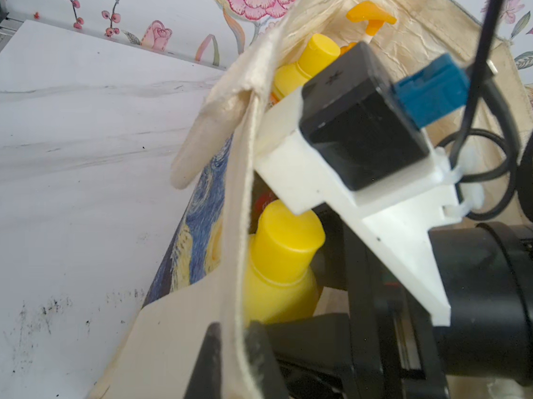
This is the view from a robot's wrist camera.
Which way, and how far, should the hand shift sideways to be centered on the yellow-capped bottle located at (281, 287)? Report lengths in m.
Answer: right: 0.019m
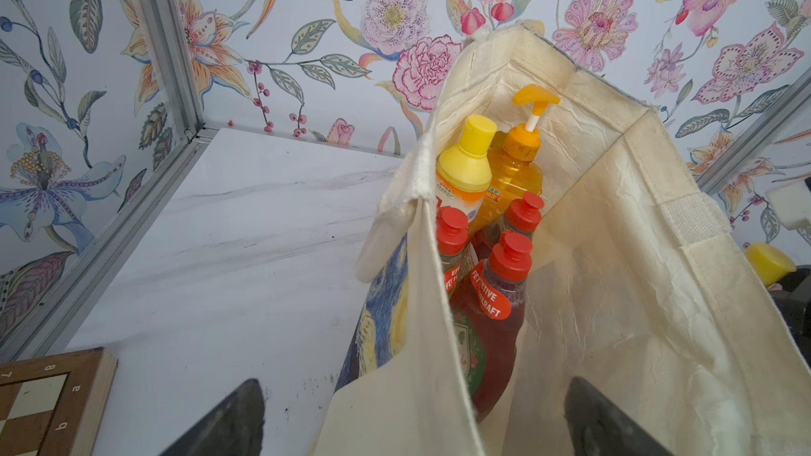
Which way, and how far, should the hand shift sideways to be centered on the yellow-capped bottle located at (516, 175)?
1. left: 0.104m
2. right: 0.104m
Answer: 2
